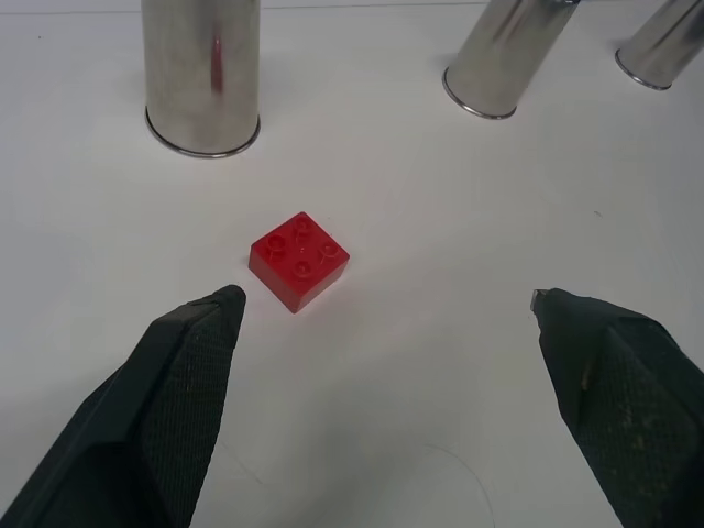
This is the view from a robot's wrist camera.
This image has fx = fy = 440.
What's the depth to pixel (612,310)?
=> 7.8 cm
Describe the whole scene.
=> A small red toy brick with studs on top sits on a white surface between two dark gripper fingers. Behind it stand three shiny, silver-coloured metal cylinders, partly cut off by the top of the picture. The white surface has a few faint marks on it.
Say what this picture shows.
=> It shows a gripper's two dark fingers over a white surface, with a red studded brick and some shiny metal cylinders.
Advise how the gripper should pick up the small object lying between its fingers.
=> Grip it by two opposite sides.
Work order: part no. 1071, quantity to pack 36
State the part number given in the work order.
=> 1071
